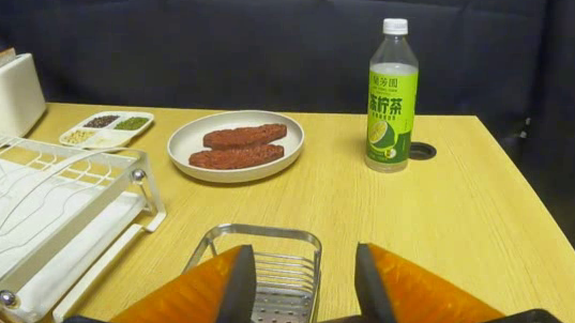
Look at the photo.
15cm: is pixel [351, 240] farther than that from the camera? yes
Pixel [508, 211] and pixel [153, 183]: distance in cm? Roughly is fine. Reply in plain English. Pixel [508, 211] and pixel [153, 183] are 39cm apart.
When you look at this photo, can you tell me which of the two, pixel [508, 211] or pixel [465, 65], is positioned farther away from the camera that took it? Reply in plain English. Comparing pixel [508, 211] with pixel [465, 65], the object at greater depth is pixel [465, 65].
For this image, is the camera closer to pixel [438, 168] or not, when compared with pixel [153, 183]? no
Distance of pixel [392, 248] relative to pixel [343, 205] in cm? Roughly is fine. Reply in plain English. The distance separating pixel [343, 205] and pixel [392, 248] is roughly 9cm.
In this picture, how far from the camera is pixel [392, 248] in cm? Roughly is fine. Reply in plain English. Pixel [392, 248] is at a depth of 32cm.
